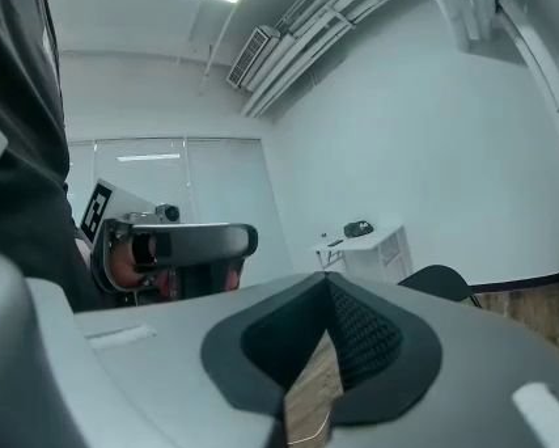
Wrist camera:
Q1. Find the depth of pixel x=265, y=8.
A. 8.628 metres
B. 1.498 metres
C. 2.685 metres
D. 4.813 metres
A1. B

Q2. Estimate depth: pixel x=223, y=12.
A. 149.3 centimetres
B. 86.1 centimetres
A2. A

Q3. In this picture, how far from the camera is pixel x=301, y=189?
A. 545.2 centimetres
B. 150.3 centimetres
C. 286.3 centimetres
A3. C

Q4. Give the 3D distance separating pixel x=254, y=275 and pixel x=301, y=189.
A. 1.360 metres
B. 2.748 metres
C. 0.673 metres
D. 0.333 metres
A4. A

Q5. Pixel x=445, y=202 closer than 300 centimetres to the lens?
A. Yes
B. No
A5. A

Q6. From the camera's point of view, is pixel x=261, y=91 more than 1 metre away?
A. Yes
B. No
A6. A

